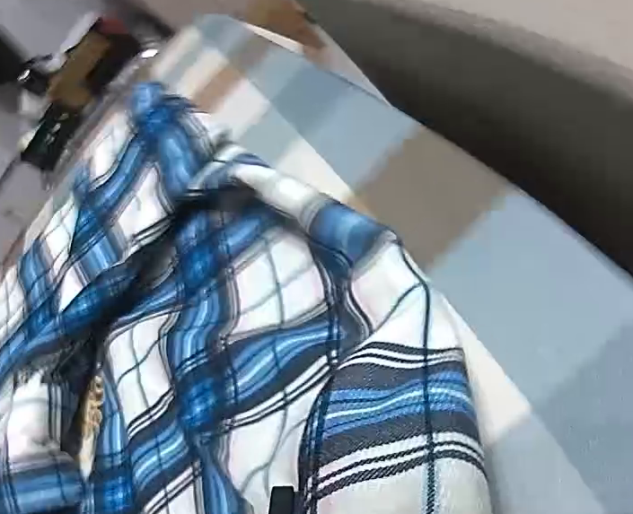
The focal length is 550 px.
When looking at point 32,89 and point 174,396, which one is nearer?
point 174,396

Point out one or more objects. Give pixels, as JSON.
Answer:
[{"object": "shirt", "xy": [398, 425]}]

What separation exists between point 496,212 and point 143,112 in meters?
0.248

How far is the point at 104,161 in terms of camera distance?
0.342 m

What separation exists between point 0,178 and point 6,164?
43mm

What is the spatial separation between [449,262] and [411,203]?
0.032 m

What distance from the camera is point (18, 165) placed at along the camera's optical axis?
1.343 metres

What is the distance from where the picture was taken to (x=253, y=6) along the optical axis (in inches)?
50.60

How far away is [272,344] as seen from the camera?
0.198m

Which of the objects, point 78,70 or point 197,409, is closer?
point 197,409

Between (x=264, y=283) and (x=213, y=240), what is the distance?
0.049m

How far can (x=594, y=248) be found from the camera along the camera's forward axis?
135 mm

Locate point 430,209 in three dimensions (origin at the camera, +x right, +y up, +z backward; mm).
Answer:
(37, 16, -181)

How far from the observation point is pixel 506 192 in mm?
163

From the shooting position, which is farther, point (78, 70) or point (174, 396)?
point (78, 70)

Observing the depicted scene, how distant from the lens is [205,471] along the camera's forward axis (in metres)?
0.184

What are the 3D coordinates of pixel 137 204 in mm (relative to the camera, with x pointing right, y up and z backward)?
(-98, 32, -296)

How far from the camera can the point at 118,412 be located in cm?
23.4
